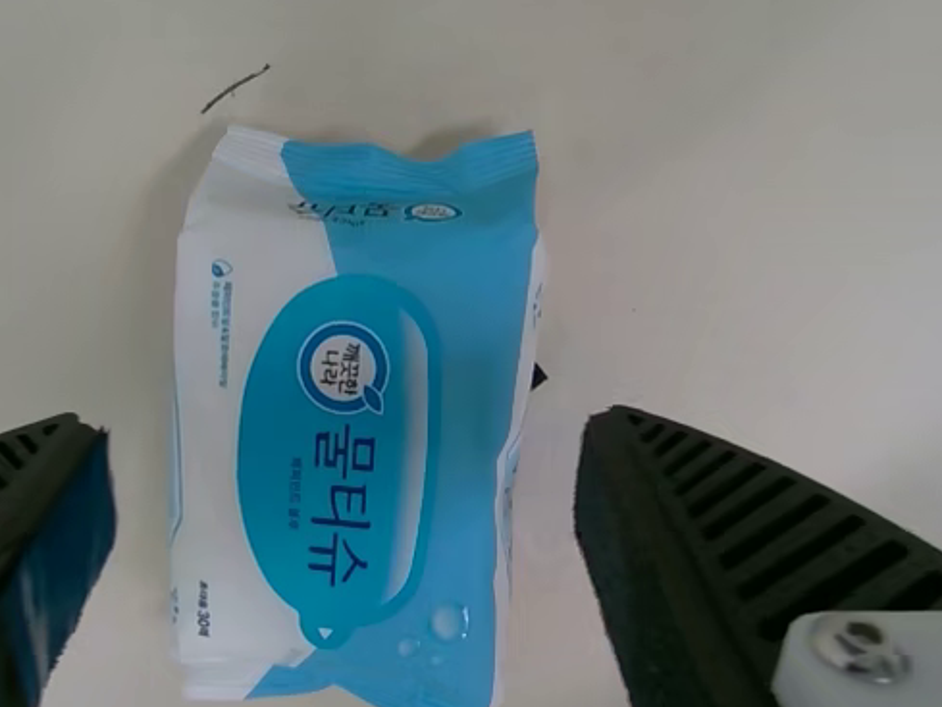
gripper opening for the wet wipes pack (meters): 0.078
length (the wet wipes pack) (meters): 0.132
